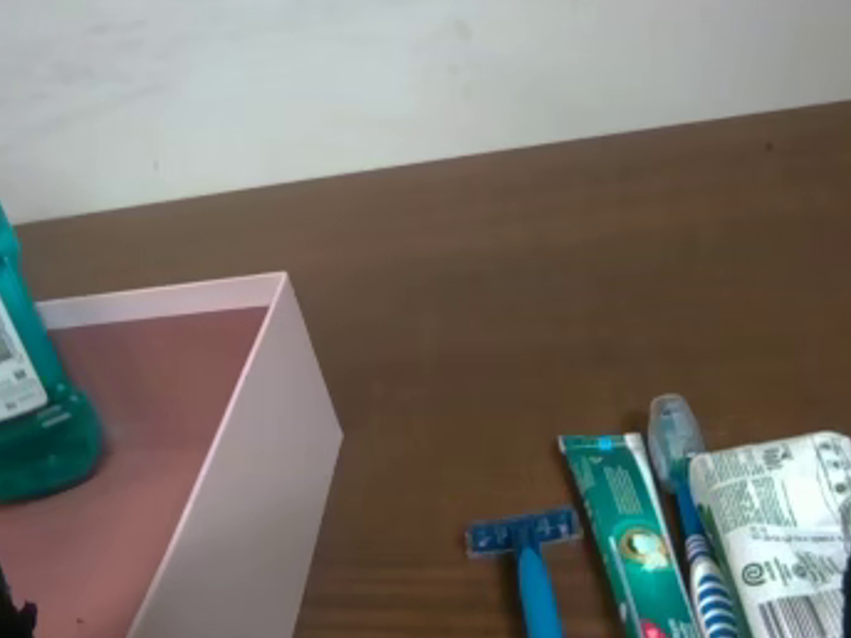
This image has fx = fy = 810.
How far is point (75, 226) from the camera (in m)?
0.687
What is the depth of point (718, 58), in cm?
56.0
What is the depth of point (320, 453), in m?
0.347
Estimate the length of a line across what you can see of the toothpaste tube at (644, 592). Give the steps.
Real span ≈ 2.1 cm
Endpoints: (618, 601), (681, 581)
Span in the image = √((681 - 618)² + (601 - 581)²) = 66 px
